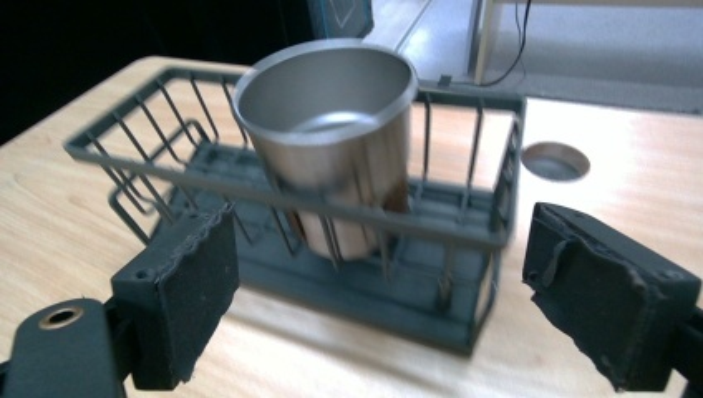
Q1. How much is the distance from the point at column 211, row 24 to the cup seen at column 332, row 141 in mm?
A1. 1314 millimeters

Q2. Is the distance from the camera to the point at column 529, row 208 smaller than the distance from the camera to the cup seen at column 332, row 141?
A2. No

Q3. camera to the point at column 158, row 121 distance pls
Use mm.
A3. 401 millimeters

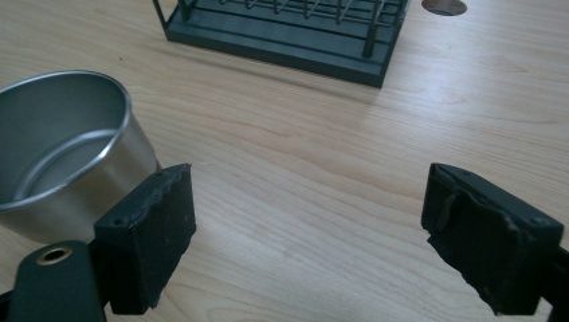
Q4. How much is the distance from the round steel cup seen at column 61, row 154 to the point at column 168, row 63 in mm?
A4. 151 millimeters

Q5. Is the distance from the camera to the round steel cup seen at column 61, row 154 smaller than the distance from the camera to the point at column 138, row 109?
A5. Yes

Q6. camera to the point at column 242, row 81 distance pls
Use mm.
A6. 267 millimeters

